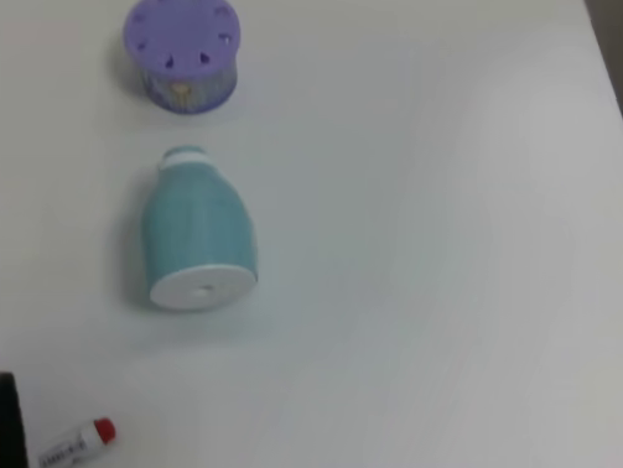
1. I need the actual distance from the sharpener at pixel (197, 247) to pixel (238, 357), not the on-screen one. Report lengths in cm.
Just about 10 centimetres.
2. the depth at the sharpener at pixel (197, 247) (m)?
The camera is 0.39 metres from the sharpener at pixel (197, 247).
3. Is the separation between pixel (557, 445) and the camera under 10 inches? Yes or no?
no
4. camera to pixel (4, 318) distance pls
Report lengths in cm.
Estimated at 46 centimetres.
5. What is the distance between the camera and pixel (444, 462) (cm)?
I'd estimate 43 centimetres.
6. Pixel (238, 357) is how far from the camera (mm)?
That's 456 millimetres.
